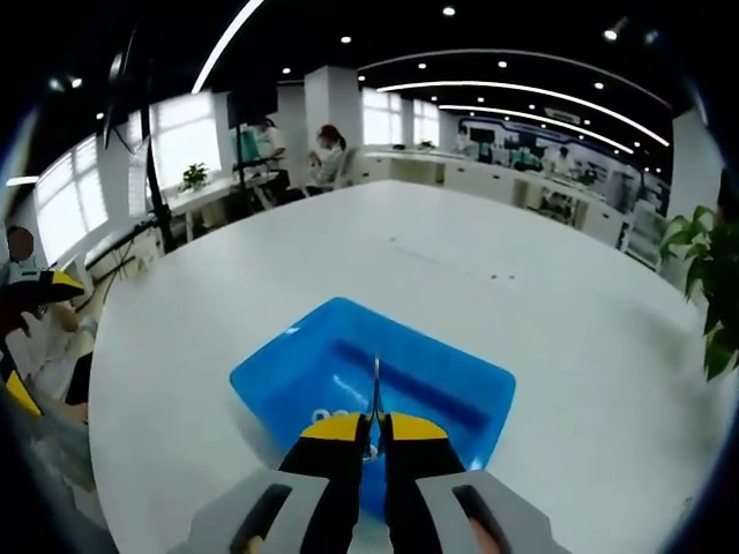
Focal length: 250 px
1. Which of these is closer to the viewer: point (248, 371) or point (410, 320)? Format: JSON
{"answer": "point (248, 371)"}
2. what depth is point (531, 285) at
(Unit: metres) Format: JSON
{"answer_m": 0.312}
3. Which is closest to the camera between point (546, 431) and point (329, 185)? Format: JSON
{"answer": "point (546, 431)"}
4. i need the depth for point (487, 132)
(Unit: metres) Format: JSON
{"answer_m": 3.839}
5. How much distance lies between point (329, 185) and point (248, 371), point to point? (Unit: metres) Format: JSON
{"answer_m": 2.022}
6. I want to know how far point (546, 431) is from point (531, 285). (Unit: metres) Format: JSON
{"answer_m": 0.234}
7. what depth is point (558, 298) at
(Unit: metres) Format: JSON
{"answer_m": 0.283}
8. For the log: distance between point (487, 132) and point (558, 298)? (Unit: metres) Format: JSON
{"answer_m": 5.376}
